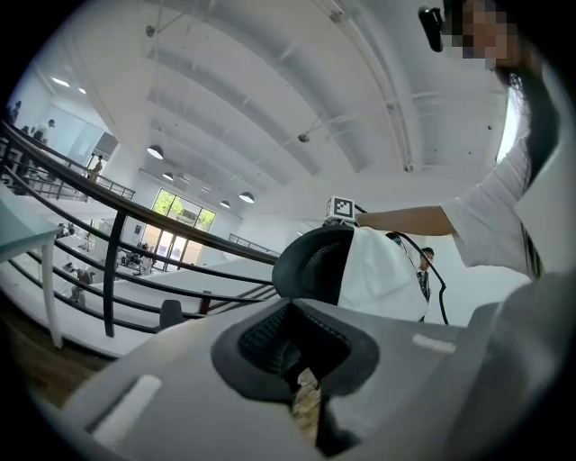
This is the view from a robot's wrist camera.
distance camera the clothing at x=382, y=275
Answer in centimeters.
Approx. 17.6 cm.
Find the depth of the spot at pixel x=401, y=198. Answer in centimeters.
Approx. 205.4 cm.
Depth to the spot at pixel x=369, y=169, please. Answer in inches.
Approx. 106.6 in.
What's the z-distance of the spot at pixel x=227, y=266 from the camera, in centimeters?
Approx. 232.5 cm.
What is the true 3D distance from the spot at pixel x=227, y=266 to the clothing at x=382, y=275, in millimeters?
Approx. 2563 mm.
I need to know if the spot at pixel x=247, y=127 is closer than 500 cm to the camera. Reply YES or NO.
YES.
